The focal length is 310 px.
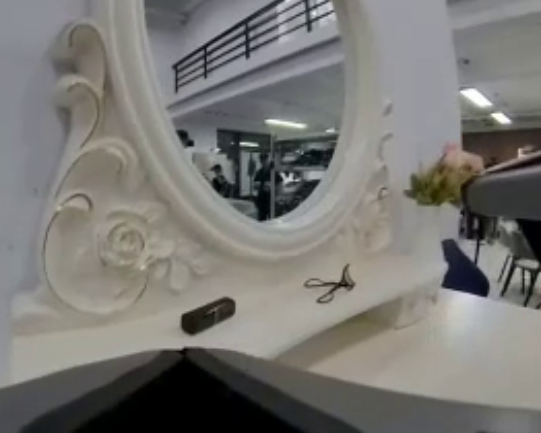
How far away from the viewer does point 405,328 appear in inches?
22.10

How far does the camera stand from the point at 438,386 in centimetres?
40.0

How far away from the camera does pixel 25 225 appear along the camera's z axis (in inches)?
10.30

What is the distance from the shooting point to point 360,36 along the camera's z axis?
597mm

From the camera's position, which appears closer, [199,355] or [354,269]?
[199,355]

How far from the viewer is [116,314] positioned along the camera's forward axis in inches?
12.24

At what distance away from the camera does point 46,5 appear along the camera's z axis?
0.237 meters

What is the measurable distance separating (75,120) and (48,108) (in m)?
0.039

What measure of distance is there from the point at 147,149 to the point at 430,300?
583mm

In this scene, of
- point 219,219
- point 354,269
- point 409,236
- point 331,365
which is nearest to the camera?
point 219,219

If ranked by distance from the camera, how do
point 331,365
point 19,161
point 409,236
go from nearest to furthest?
point 19,161 → point 331,365 → point 409,236

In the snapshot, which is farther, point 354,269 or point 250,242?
point 354,269

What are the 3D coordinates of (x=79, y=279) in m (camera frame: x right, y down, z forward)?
(-0.191, 0.069, 0.276)

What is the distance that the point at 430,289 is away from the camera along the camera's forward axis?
1.952 feet

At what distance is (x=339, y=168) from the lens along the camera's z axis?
1.969 feet

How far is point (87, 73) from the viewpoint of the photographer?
254 millimetres

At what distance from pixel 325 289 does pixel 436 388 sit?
20.8 centimetres

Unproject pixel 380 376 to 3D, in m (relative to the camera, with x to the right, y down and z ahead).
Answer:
(0.160, 0.220, 0.424)

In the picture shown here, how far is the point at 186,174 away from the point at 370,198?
16.25 inches

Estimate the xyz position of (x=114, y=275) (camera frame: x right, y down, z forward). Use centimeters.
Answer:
(-16.1, 6.6, 29.9)

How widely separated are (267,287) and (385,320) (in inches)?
9.98

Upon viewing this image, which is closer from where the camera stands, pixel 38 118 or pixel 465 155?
pixel 38 118

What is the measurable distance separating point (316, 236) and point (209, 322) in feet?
0.786
